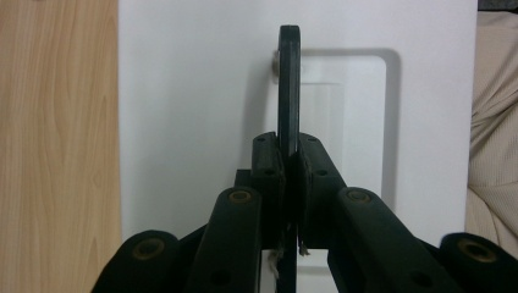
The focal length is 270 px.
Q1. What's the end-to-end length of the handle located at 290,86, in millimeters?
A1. 47 millimeters

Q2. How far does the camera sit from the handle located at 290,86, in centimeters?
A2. 9.4 centimeters

